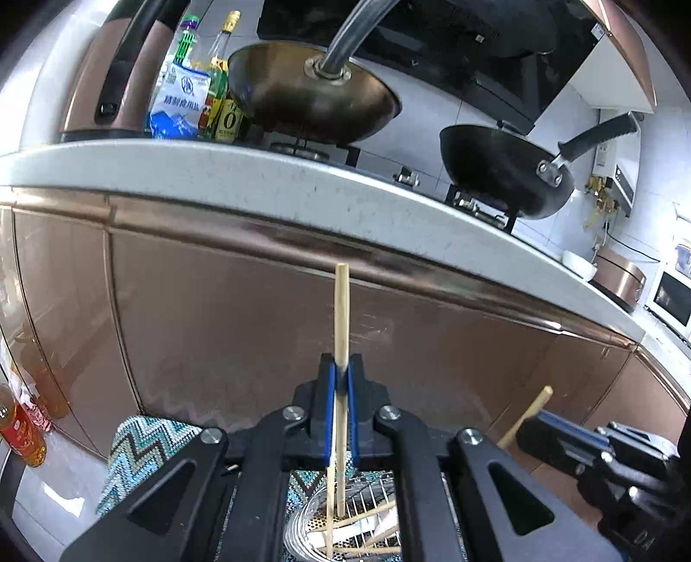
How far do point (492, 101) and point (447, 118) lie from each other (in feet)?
0.539

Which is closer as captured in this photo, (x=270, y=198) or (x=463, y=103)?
(x=270, y=198)

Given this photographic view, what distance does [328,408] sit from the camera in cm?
8.2

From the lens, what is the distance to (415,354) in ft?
0.852

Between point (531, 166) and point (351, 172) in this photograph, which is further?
point (531, 166)

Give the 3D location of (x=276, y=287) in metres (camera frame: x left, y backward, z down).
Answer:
(0.053, -0.212, -0.003)

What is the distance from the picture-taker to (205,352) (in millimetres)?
238

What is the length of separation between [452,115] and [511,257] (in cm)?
68.1

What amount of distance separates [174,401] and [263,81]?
0.457 metres

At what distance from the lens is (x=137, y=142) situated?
140mm

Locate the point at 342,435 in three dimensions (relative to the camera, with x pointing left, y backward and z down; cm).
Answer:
(0.0, -10.8, 6.6)

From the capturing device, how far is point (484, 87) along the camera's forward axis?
0.521m

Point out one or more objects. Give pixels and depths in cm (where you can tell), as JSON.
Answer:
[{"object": "chopstick", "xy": [340, 311], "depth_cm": 12.0}, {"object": "wire basket", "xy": [367, 525]}]

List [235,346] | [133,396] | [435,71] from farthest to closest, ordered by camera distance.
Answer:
[435,71]
[133,396]
[235,346]

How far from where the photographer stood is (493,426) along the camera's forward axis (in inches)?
14.55

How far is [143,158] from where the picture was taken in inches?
5.72

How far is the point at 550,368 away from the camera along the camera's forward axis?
31.9cm

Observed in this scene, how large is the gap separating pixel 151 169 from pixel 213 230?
0.249 feet
